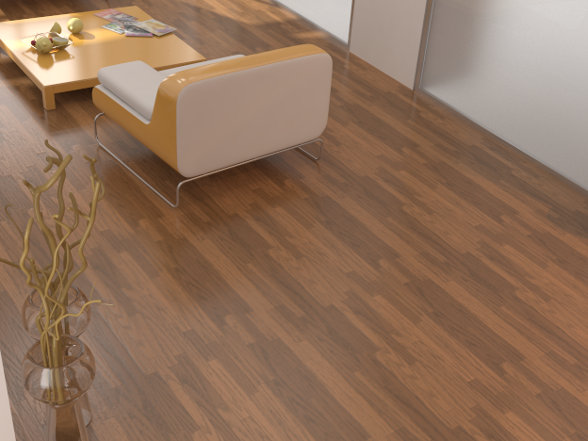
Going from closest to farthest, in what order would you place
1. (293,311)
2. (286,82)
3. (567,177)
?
(293,311) → (286,82) → (567,177)

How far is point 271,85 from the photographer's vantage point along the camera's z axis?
4.03m

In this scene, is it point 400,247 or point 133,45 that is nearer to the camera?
point 400,247

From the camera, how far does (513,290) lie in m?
3.69

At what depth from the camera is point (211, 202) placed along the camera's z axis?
163 inches

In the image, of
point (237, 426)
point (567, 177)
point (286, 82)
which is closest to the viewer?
point (237, 426)

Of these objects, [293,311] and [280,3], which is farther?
[280,3]

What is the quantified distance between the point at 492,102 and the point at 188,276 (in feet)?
7.40

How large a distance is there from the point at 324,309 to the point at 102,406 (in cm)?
99

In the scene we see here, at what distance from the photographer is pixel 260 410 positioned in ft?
9.86

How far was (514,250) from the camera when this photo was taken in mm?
3959

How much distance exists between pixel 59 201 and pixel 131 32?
329 centimetres

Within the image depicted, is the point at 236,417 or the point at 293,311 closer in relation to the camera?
the point at 236,417

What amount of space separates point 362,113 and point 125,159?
1486mm

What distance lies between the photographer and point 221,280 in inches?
143

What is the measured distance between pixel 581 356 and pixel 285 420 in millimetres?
1272

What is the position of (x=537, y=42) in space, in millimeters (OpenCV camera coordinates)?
(1328, -971, 4481)

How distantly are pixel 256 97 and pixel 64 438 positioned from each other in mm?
1973

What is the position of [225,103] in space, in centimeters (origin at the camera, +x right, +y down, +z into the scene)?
(-31, -54, 390)

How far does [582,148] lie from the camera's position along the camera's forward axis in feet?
14.4

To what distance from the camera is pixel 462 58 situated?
5.01 m

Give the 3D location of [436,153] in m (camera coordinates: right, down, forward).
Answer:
(0.82, -0.39, 4.73)

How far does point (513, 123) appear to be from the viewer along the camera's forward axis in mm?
4785
